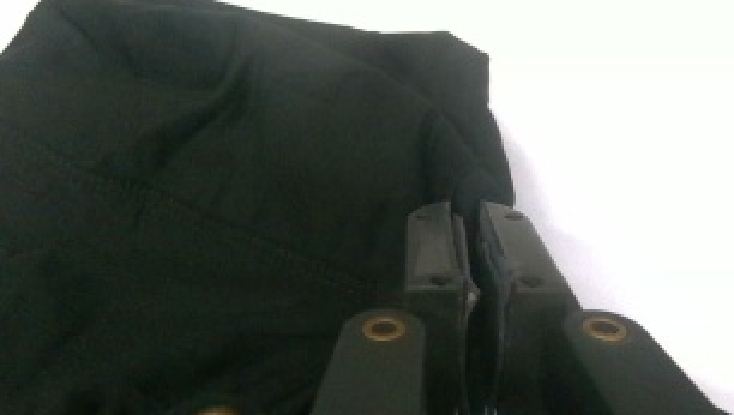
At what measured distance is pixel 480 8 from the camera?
0.20 meters

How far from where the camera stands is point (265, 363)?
0.421 feet

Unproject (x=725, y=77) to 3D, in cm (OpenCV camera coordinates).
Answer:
(12.7, -4.6, 17.4)

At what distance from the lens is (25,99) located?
183 mm

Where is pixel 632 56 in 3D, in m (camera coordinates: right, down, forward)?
(0.095, -0.055, 0.181)

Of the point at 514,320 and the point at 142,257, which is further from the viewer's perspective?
the point at 142,257

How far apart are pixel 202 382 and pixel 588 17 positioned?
0.18 meters

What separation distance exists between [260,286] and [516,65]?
11.6cm

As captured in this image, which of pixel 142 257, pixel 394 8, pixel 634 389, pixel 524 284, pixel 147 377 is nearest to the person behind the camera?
pixel 634 389

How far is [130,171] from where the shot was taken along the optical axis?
170 millimetres

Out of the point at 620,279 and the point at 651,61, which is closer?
the point at 620,279

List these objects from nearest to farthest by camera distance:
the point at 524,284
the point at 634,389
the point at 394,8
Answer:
the point at 634,389, the point at 524,284, the point at 394,8

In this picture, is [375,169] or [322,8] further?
[322,8]

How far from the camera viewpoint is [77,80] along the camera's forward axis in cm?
18.3

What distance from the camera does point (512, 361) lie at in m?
0.07

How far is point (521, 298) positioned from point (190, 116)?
5.23 inches

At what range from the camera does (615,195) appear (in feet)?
0.53

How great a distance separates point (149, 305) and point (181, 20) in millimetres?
93

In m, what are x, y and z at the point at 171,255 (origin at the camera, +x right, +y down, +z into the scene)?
(-0.055, 0.014, 0.154)

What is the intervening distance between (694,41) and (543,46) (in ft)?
0.18

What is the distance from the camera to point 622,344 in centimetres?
6.4

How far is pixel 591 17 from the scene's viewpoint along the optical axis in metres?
0.19

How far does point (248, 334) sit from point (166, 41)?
103mm
